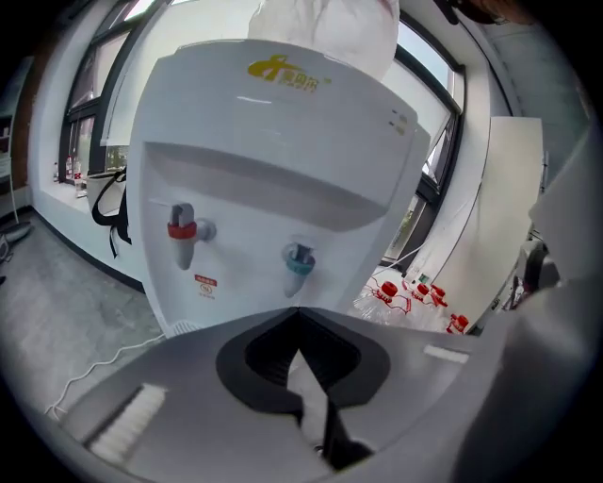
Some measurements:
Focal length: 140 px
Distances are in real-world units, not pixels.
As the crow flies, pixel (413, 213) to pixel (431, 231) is 9 inches.
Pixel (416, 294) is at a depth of 23 inches.
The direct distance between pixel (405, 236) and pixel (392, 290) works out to 30 inches.
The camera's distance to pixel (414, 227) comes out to 40 inches.
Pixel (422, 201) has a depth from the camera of 37 inches.
